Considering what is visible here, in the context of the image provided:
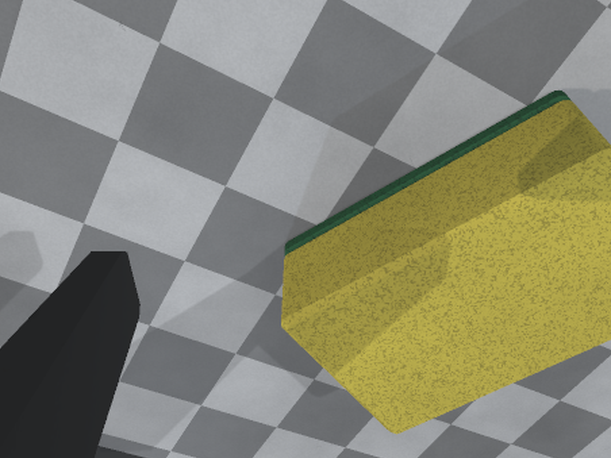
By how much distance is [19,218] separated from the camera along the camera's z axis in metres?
0.203

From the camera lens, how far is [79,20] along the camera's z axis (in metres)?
0.165

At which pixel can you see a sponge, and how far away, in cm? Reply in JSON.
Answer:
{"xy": [473, 268], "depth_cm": 16.5}

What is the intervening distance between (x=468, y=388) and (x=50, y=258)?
0.146 metres

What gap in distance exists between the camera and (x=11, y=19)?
16.5 cm

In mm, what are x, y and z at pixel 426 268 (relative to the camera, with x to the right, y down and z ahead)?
(33, 11, 165)

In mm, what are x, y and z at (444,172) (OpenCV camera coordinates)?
(42, -17, 180)

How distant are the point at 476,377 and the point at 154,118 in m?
0.128

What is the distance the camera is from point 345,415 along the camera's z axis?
266mm

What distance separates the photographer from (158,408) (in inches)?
10.27

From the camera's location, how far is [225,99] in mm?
178

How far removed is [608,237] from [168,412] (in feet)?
0.621

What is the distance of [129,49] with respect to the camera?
169mm

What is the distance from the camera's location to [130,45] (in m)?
0.169
